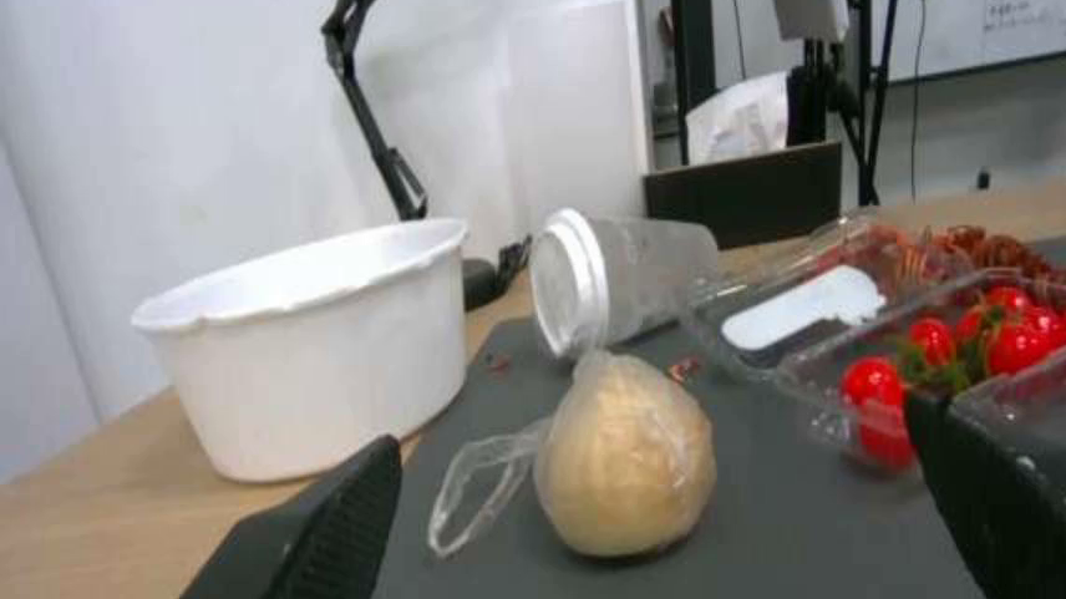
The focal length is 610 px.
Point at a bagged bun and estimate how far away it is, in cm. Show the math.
Location: (624, 460)
Edge pixels: (551, 428), (706, 501)
Size in pixels = √((706 − 551)² + (501 − 428)²) = 171 px
Actual size ≈ 7.3 cm
Distance = focal length × actual size ÷ size in pixels = 610 × 7.3 ÷ 171 = 26.0 cm
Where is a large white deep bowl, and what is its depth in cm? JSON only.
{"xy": [318, 348], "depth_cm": 36.2}
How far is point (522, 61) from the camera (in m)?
0.75
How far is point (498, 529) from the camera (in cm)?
30.7
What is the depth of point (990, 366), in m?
0.33
